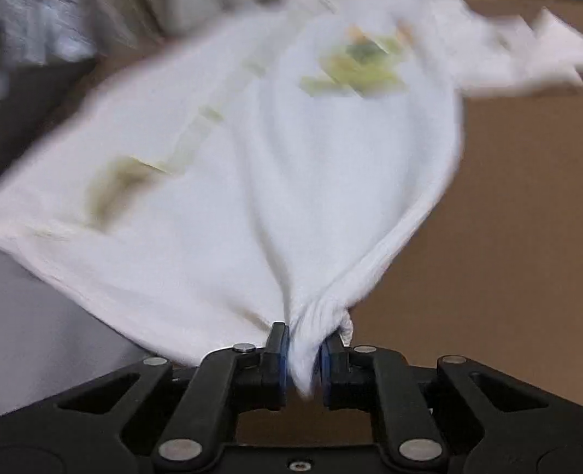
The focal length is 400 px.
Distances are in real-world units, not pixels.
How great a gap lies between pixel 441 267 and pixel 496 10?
47.9 centimetres

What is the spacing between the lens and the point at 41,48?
1.051m

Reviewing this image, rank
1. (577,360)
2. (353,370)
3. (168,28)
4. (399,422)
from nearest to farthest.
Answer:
(399,422) < (353,370) < (577,360) < (168,28)

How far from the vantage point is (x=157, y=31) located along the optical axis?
4.190ft

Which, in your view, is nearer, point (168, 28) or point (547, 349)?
point (547, 349)

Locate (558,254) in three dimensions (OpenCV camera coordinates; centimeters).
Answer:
(14.4, 0.9, 18.8)

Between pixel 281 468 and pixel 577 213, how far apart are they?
0.765 feet

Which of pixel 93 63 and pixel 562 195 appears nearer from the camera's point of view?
pixel 562 195

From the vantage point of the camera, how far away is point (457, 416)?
7.2 cm

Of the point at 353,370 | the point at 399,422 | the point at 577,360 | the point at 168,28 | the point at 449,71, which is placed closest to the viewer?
the point at 399,422

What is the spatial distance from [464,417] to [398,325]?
0.122 meters

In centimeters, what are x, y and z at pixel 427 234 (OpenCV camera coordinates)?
(7.7, -0.1, 22.3)

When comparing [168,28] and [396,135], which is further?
[168,28]

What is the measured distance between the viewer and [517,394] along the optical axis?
7.2 centimetres

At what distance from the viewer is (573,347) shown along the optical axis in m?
0.151

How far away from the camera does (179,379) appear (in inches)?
3.49

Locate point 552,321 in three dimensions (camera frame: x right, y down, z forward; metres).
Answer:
(0.123, 0.040, 0.164)

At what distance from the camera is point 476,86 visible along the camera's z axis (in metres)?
0.319

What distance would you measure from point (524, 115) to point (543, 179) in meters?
0.084

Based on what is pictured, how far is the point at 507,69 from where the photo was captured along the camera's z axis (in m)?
0.320

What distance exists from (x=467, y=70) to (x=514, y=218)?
0.627 ft

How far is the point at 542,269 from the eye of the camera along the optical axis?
185mm

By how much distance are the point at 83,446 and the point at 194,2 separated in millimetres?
1153
